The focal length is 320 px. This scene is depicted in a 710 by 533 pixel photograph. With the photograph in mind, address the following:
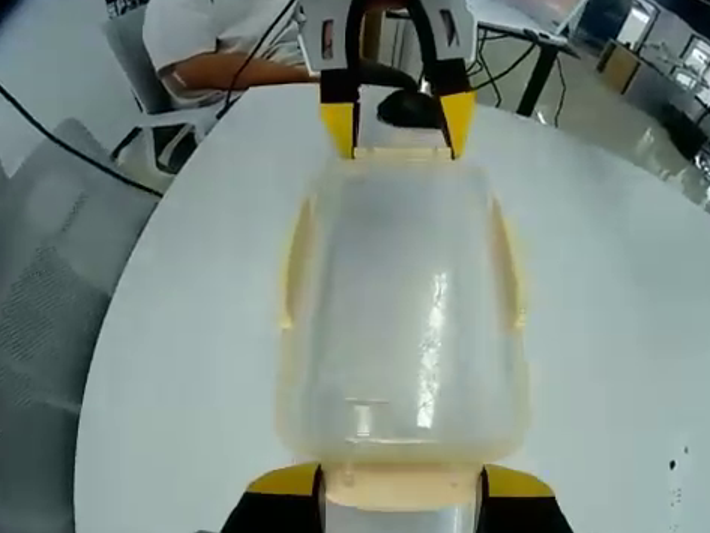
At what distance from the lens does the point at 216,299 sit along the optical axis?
249 mm

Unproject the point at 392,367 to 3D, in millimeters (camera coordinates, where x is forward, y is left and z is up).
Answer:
(171, -21, -57)

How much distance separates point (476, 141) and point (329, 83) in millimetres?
264

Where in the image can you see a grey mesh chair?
(18, 364)

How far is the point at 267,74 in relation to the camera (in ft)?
2.041

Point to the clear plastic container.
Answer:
(401,305)

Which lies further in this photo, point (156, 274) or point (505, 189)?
point (505, 189)

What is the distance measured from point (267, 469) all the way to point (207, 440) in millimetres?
51

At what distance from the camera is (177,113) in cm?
58.7

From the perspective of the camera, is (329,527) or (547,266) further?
(547,266)

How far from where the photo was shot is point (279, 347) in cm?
22.6

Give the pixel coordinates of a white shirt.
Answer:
(221, 18)

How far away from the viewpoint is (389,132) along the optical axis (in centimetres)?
36.7

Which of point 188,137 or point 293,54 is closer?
point 293,54

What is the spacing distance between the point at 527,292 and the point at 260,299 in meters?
0.229

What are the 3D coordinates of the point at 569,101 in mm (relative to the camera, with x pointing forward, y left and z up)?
(2034, -1779, 1553)

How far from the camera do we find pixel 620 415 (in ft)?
0.601

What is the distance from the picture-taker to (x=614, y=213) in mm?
313

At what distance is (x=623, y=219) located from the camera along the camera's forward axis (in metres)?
0.310

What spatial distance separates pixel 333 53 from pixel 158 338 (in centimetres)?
25.0
